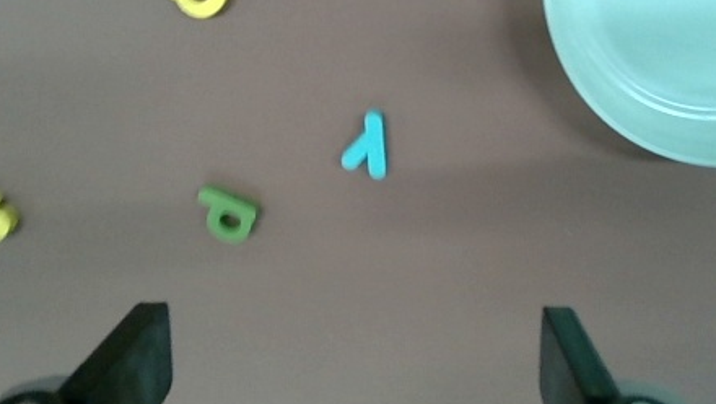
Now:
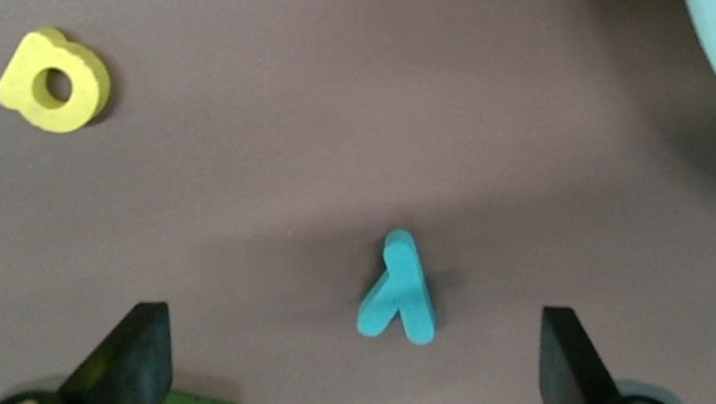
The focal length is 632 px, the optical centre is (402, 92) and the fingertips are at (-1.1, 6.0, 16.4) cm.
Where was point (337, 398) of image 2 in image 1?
[321, 207]
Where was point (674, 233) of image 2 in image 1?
[530, 140]
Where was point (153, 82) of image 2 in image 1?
out of view
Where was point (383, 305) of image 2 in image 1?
[359, 152]
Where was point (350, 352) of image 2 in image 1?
[335, 177]
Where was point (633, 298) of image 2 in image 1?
[502, 176]
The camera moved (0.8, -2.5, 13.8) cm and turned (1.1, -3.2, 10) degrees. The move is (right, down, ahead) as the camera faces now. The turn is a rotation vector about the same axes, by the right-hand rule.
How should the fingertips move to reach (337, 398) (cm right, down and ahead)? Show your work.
Same point in image 1: (321, 207)
Lens distortion: small
With the camera's turn undone = (321, 207) rotated by (-1.1, 3.2, -10) degrees = (378, 228)
Disparity in y = 228 - 398 = -170 px
Pixels from centre = 228 - 92 = 136 px
Depth = (focal length * move down - pixels from centre * move ahead) / disparity = (632 * (-2.5) - 136 * 13.8) / (-170) = (-1580 - 1876.8) / (-170) = -3456.8 / (-170) = 20.3 cm
Right of the camera = (x - centre x) * depth / focal length = (337 - 402) * 20.3 / 632 = -2.1 cm
Down from the camera = (y - centre y) * depth / focal length = (398 - 92) * 20.3 / 632 = 9.8 cm
Offset = (right, down, depth) - fingertips = (-2.1, 9.8, 20.3) - (-1.1, 6.0, 16.4) = (-1.0, 3.8, 3.9) cm
Between the fingers? no
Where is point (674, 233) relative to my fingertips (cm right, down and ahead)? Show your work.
Same point in image 1: (530, 140)
Lens distortion: small
With the camera's turn undone = (530, 140) rotated by (-1.1, 3.2, -10) degrees = (575, 126)
Disparity in y = 126 - 233 = -107 px
Pixels from centre = 126 - 92 = 34 px
Depth = (focal length * move down - pixels from centre * move ahead) / disparity = (632 * (-2.5) - 34 * 13.8) / (-107) = (-1580 - 469.2) / (-107) = -2049.2 / (-107) = 19.2 cm
Right of the camera = (x - centre x) * depth / focal length = (674 - 402) * 19.2 / 632 = 8.3 cm
Down from the camera = (y - centre y) * depth / focal length = (233 - 92) * 19.2 / 632 = 4.3 cm
Offset = (right, down, depth) - fingertips = (8.3, 4.3, 19.2) - (-1.1, 6.0, 16.4) = (9.4, -1.7, 2.8) cm
Between the fingers? no
